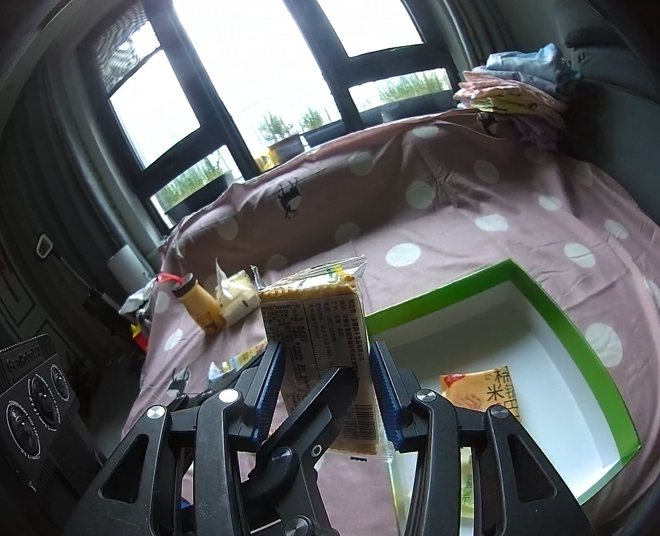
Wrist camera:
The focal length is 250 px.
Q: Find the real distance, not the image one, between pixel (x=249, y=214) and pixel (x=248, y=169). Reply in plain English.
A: The 3D distance between pixel (x=249, y=214) and pixel (x=248, y=169) comes to 67.0 centimetres.
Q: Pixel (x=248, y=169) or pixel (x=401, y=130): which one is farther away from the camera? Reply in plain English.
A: Looking at pixel (x=248, y=169) and pixel (x=401, y=130), the one further back is pixel (x=248, y=169).
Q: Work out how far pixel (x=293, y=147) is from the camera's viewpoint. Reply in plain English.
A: From the viewpoint of this photo, pixel (x=293, y=147) is 117.9 centimetres away.
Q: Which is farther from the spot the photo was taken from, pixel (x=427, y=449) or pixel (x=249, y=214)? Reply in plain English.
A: Seen from the camera, of pixel (x=427, y=449) and pixel (x=249, y=214) the further one is pixel (x=249, y=214).
